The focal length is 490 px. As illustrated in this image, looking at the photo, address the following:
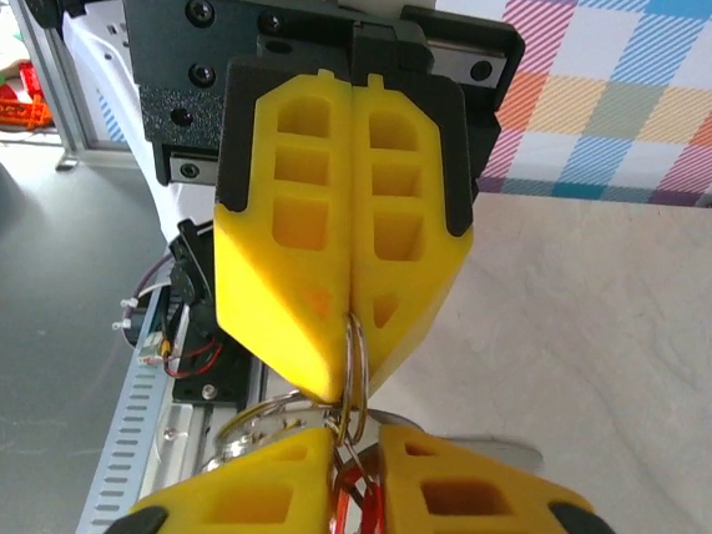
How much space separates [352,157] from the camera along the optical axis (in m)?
0.097

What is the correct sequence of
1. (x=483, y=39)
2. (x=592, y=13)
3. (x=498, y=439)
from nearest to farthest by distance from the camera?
(x=483, y=39)
(x=498, y=439)
(x=592, y=13)

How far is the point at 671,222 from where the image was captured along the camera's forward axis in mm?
742

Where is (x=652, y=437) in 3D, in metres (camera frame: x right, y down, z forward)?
(0.298, 0.171, 0.491)

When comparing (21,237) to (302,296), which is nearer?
(302,296)

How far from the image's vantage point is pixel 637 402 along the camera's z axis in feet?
1.695

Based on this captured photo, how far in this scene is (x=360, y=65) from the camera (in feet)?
0.354

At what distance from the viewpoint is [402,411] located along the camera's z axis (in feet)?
1.576

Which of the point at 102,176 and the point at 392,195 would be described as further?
the point at 102,176

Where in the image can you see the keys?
(352, 518)

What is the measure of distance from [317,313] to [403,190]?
0.110ft

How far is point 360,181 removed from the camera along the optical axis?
95 mm

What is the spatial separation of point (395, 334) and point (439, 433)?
41.6 cm

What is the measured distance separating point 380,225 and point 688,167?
35.22 inches

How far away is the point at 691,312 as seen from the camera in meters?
0.616

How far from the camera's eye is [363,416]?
0.280 feet

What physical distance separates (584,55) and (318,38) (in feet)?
2.148

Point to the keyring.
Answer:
(354, 359)

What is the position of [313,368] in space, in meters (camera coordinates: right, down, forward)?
(-0.007, 0.018, 0.086)
